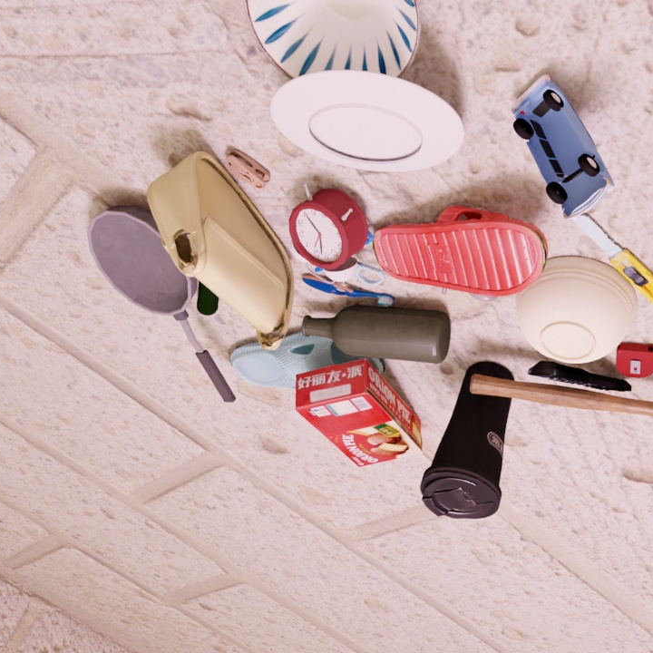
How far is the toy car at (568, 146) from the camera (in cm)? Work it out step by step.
Edges: (529, 86), (591, 209)
Actual size across the view ≈ 13.6 cm
Apparent size = √((591 − 529)² + (209 − 86)²) = 138 px
Focal length ≈ 830 px
Distance = focal length × actual size / apparent size = 830 × 13.6 / 138 = 81.8 cm
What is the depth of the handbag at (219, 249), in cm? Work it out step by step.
Edges: (163, 174), (284, 337)
Actual size across the view ≈ 26.0 cm
Apparent size = √((284 − 163)² + (337 − 174)²) = 203 px
Distance = focal length × actual size / apparent size = 830 × 26.0 / 203 = 106.3 cm
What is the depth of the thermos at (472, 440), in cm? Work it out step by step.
Edges: (479, 361), (463, 518)
Actual size across the view ≈ 21.6 cm
Apparent size = √((479 − 463)² + (518 − 361)²) = 158 px
Distance = focal length × actual size / apparent size = 830 × 21.6 / 158 = 113.5 cm
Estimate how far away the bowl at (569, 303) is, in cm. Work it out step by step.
Edges: (516, 307), (637, 307)
Actual size across the view ≈ 15.0 cm
Apparent size = 637 − 516 = 121 px
Distance = focal length × actual size / apparent size = 830 × 15.0 / 121 = 102.9 cm
